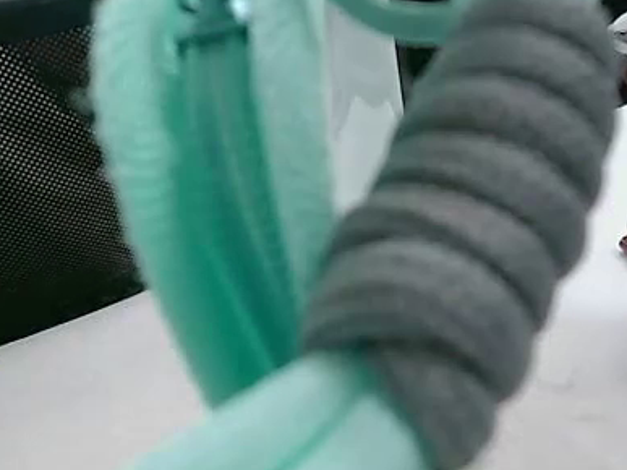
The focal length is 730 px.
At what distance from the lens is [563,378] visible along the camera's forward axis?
0.291 metres

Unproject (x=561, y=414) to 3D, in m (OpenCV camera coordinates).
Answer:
(0.096, 0.069, 0.275)

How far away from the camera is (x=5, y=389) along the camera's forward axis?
1.295 ft

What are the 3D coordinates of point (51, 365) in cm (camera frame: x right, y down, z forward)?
(-14.1, 7.1, 40.4)

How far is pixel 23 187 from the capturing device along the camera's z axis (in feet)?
1.782

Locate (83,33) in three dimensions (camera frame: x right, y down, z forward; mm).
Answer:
(-155, -135, 522)

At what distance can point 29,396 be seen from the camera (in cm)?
38.3

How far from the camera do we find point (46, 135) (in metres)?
0.535

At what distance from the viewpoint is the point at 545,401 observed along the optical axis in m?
0.283

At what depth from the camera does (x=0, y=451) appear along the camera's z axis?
1.152 ft

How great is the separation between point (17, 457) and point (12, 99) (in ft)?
0.870

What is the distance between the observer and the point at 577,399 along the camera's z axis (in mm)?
278

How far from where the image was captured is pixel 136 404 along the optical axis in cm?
35.4
